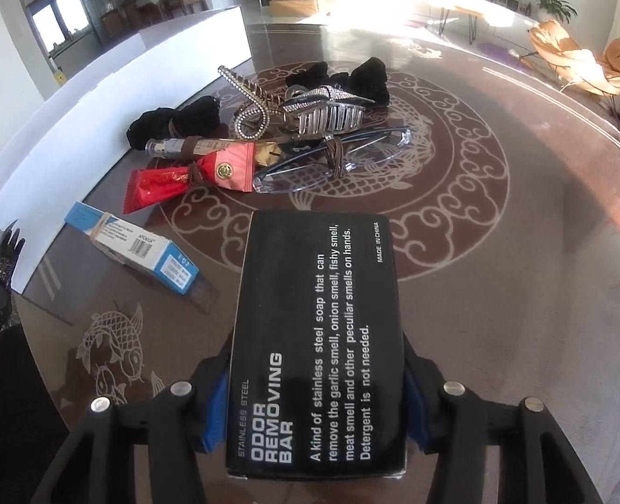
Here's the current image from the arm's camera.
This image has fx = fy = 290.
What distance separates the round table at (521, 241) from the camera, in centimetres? 17.3 cm or so.
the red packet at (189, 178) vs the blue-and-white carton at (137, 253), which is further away The red packet is further away.
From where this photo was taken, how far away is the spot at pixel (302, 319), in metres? Roughly 0.094 m.
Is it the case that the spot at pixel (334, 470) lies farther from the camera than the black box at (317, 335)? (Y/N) N
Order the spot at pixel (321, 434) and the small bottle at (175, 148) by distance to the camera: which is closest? Pretty sure it's the spot at pixel (321, 434).
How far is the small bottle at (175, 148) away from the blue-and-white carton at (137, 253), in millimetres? It's about 129 mm.
